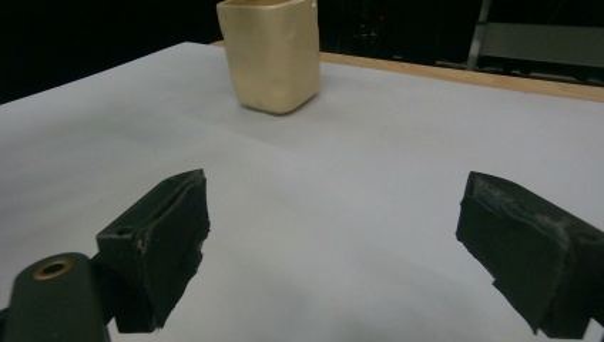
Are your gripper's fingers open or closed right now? They are open, with a wide gap between them.
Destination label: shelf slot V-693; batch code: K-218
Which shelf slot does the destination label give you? Shelf slot V-693
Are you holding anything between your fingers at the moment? No, there is nothing gripped between your fingers.
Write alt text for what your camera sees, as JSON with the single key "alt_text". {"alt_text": "A cream-coloured container on a white tabletop, seen between two dark gripper fingers."}
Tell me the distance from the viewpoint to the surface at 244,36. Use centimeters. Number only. 29.7
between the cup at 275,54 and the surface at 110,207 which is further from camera cup at 275,54
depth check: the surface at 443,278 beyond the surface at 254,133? nope
